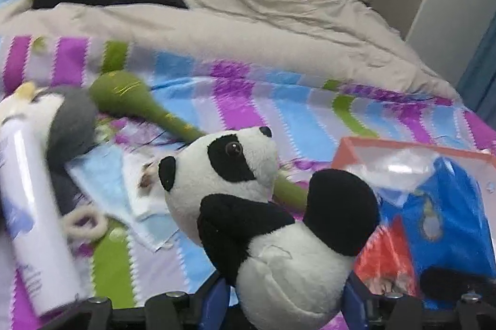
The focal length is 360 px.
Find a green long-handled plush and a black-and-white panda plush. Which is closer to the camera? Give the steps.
Green long-handled plush: pixel (121, 94), depth ≈ 54.4 cm
Black-and-white panda plush: pixel (232, 162), depth ≈ 14.0 cm
Compare the depths: 14.0 < 54.4
Answer: black-and-white panda plush
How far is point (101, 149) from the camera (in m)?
0.465
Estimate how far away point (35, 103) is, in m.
0.364
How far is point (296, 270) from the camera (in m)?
0.119
